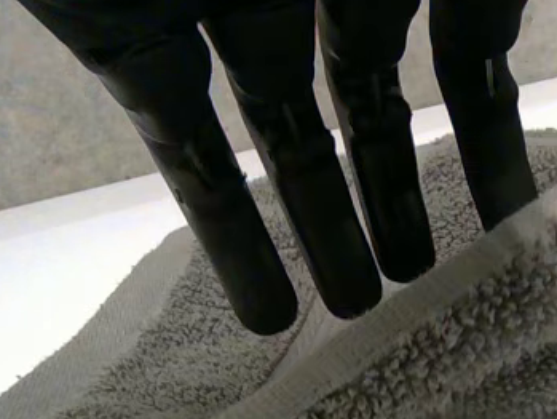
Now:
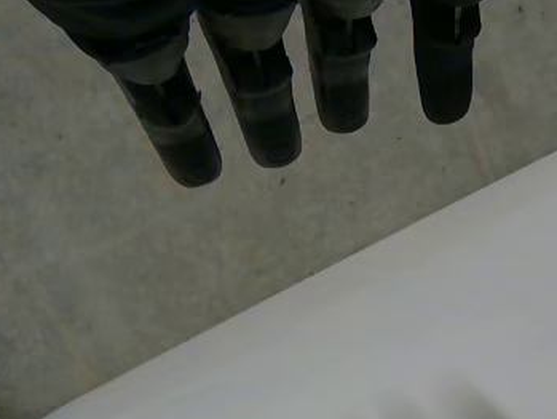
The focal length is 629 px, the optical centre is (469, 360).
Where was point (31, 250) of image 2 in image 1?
out of view
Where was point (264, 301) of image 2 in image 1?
[59, 197]
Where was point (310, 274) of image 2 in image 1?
[125, 177]
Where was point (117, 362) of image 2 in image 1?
out of view
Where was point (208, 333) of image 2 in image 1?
out of view
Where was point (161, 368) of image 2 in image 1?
out of view
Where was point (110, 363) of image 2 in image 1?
out of view
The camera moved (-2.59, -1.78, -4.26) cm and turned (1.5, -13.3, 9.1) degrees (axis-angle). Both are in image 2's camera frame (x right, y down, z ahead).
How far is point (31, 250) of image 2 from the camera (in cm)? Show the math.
Same point in image 1: out of view, so can't triangulate
Estimated depth ≈ 59.6 cm
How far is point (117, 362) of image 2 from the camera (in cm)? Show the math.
Same point in image 1: out of view, so can't triangulate
Estimated depth ≈ 65.1 cm
